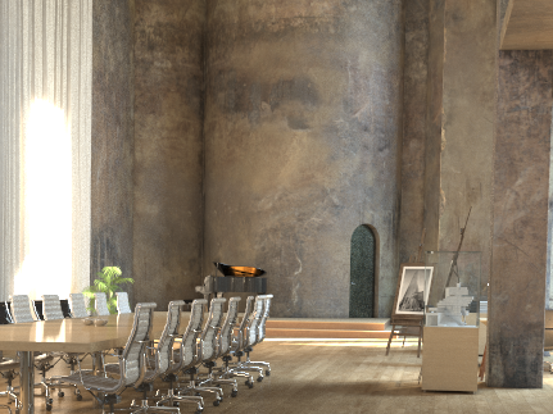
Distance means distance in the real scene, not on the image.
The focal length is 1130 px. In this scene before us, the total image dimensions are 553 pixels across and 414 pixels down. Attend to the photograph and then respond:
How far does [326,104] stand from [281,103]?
1.06m

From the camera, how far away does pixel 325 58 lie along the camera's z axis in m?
27.3

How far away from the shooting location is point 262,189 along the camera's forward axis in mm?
27276

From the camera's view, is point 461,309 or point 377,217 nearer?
point 461,309

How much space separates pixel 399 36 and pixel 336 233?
523cm

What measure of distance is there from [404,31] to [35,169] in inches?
467

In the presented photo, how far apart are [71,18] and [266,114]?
6309 millimetres

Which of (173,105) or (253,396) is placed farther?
(173,105)

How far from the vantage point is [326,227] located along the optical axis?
2703 centimetres

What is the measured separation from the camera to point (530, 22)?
11900 mm

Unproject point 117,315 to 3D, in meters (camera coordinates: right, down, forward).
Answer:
(-1.85, 1.26, 13.00)

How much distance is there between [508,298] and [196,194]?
16655 millimetres

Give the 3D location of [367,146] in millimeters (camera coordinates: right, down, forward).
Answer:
(2170, -1407, 27567)

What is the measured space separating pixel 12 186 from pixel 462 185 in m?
7.81

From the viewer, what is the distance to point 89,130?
2385 cm

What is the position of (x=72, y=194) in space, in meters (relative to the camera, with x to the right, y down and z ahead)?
(-4.08, -0.25, 22.60)

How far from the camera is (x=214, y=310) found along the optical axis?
10658 mm

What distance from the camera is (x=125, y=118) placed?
89.1ft

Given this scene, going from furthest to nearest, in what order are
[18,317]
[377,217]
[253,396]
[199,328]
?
1. [377,217]
2. [253,396]
3. [18,317]
4. [199,328]

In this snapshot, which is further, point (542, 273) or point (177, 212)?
point (177, 212)

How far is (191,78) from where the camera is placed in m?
29.0

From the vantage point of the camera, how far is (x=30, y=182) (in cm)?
2015

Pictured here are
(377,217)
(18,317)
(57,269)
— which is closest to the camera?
(18,317)
